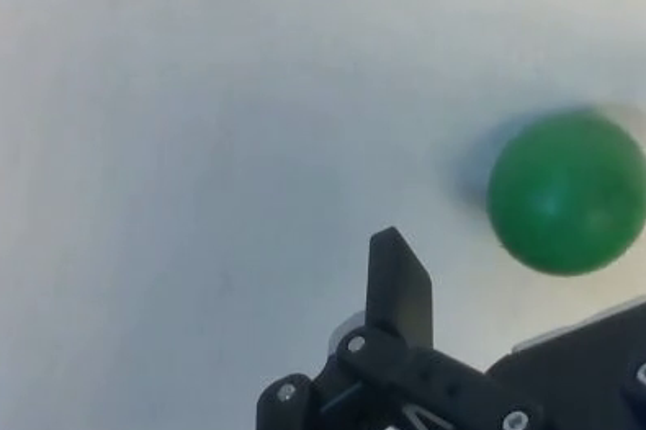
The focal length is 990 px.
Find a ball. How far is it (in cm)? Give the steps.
Pixel: (569, 193)
Endpoints: (509, 253), (628, 133)
Apparent span = √((628 - 509)² + (253 - 133)²) = 169 px
Physical span ≈ 4.4 cm
Distance = focal length × physical span / apparent span = 990 × 4.4 / 169 = 25.8 cm
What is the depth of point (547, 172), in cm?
24.9
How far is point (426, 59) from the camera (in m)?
0.269
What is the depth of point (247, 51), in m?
0.271
